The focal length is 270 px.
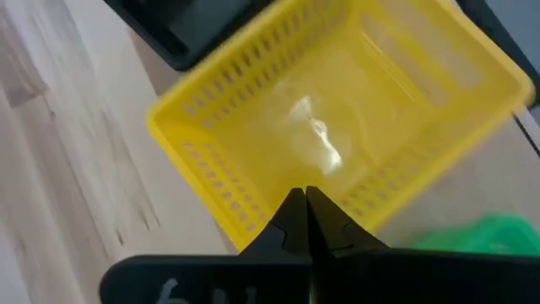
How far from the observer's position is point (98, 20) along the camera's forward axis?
26.1 cm

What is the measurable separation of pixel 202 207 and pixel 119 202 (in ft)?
0.248

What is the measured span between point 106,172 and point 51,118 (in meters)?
0.078

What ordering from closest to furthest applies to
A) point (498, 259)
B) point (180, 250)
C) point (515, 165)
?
point (498, 259) → point (515, 165) → point (180, 250)

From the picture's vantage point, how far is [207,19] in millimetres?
232

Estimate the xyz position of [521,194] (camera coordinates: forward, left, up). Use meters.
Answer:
(0.178, -0.163, -0.027)

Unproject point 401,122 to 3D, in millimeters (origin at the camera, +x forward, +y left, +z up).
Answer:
(205, -96, 24)

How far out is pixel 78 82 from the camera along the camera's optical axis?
25.6 cm

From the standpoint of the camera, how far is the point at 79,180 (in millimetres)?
245

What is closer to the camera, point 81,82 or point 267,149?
point 267,149

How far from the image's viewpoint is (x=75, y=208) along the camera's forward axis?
0.243 metres

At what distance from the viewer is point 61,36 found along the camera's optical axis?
263mm

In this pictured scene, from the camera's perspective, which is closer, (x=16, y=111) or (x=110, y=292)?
(x=110, y=292)

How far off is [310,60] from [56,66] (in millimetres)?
242

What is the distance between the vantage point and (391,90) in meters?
0.209

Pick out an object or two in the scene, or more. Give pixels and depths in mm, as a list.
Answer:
- yellow basket (338,134): 211 mm

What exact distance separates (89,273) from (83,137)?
0.396 ft

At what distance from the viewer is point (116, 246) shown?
23.6 centimetres
